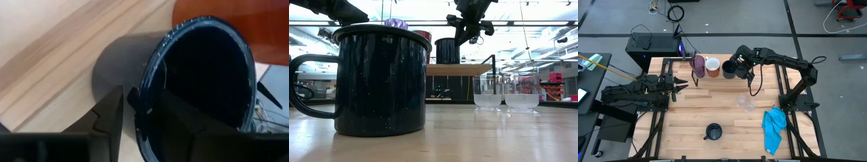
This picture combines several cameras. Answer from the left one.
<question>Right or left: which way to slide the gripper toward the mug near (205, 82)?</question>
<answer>Compared with the jaws, the mug near (205, 82) is off to the right.</answer>
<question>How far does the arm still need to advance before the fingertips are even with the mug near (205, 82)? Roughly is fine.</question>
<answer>The approach-axis offset between the TCP and the mug near (205, 82) is 4cm.</answer>
